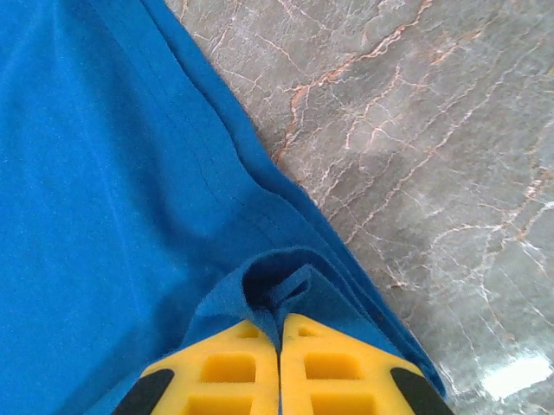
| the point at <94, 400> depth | 16.5 centimeters |
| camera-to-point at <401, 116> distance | 12.4 centimeters |
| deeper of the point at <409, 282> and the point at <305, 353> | The point at <409, 282> |
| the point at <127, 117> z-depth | 14.4 centimeters |
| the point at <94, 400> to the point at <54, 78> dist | 15.5 centimeters |
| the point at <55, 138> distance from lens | 15.9 centimeters |
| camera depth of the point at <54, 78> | 15.4 centimeters |
